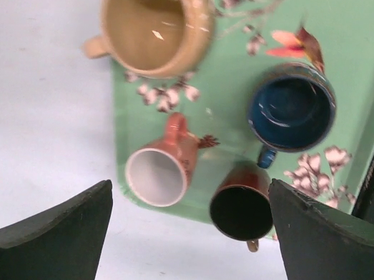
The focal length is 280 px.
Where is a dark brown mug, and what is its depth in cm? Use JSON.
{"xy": [241, 207], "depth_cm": 32.4}
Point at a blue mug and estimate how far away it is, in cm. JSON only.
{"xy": [291, 110], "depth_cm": 31.2}
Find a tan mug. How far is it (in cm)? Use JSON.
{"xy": [152, 21], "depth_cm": 30.6}
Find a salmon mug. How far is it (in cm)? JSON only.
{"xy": [159, 172], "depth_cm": 32.8}
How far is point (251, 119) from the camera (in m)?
0.264
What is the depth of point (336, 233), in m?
0.080
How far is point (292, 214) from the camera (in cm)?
11.5
